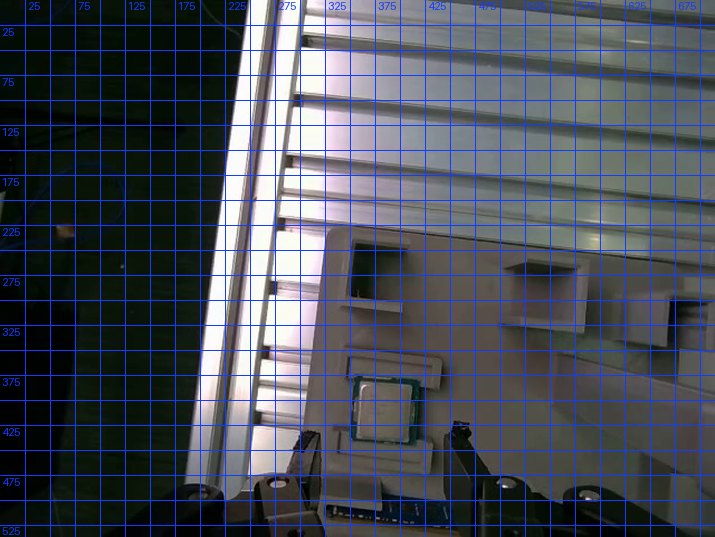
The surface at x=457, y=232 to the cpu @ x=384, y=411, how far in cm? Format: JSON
{"value_cm": 11.6}
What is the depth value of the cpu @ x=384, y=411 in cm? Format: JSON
{"value_cm": 24.9}
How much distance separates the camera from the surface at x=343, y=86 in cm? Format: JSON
{"value_cm": 28.2}
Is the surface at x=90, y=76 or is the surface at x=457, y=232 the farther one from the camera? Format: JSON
{"value": "surface at x=90, y=76"}
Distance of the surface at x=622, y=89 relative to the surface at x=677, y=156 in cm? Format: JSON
{"value_cm": 5.4}
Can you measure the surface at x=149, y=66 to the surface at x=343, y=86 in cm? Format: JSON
{"value_cm": 113.5}
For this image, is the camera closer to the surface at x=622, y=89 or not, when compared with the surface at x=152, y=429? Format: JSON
{"value": true}
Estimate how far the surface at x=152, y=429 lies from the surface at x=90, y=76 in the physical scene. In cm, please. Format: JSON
{"value_cm": 95.1}
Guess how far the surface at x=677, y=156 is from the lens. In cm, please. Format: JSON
{"value_cm": 27.5}
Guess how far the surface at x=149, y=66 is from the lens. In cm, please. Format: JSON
{"value_cm": 117.6}
